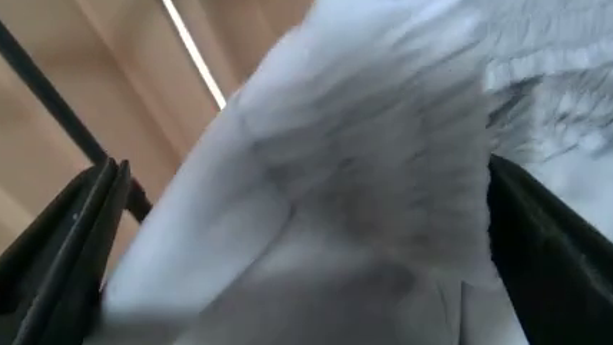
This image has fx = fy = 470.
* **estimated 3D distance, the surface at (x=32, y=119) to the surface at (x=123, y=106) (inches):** 5
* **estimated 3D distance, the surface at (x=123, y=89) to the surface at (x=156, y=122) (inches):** 3
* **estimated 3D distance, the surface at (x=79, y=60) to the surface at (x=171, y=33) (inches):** 5
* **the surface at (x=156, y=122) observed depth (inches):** 29
